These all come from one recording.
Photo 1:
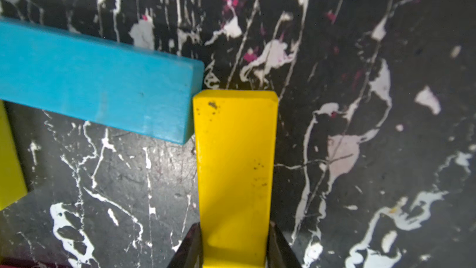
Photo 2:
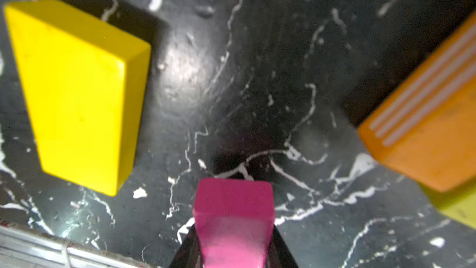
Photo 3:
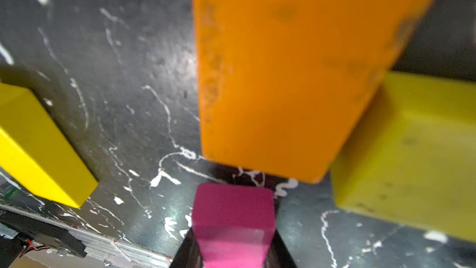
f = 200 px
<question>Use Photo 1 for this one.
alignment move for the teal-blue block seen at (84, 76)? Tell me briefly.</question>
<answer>5.7 cm left and 6.9 cm up should do it.</answer>
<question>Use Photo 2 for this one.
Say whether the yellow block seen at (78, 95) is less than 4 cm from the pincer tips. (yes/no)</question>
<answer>no</answer>
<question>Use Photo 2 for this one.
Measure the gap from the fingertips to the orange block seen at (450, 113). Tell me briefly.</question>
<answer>Close to 8.7 cm.</answer>
